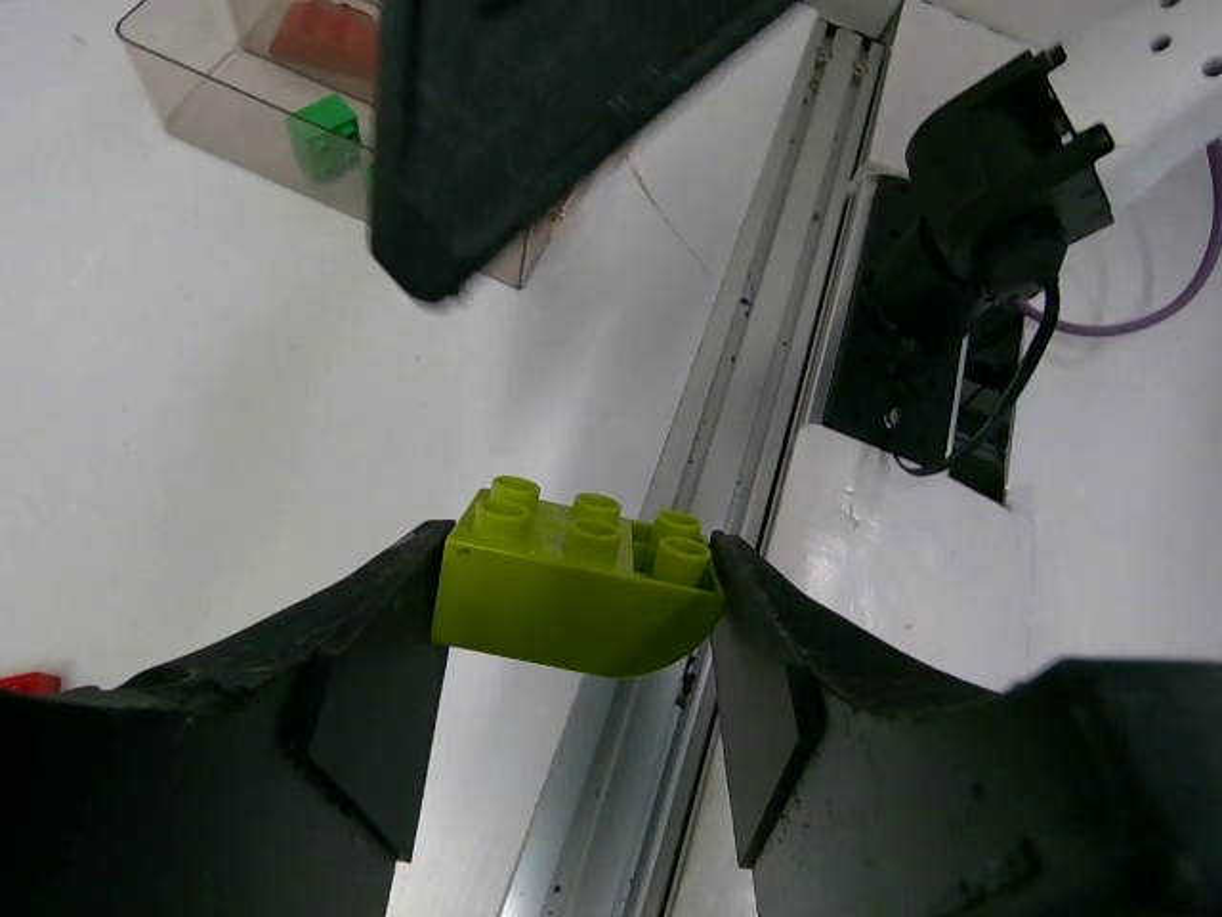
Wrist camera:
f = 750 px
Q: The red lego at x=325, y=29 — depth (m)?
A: 0.432 m
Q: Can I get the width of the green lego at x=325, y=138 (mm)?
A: 38 mm
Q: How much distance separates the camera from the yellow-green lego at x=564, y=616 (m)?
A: 0.126 m
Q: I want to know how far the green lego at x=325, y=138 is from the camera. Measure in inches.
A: 14.8 in
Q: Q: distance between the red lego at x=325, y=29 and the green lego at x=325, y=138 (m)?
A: 0.106 m
